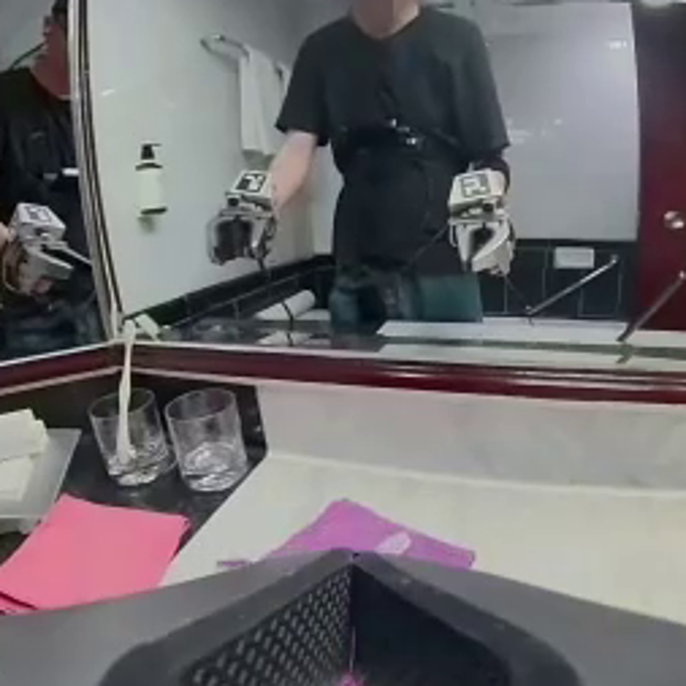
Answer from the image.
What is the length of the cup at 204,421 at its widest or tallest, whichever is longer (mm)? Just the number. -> 113
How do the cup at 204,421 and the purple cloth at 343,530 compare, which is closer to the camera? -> purple cloth
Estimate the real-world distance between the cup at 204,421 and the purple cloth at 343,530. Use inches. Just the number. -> 7
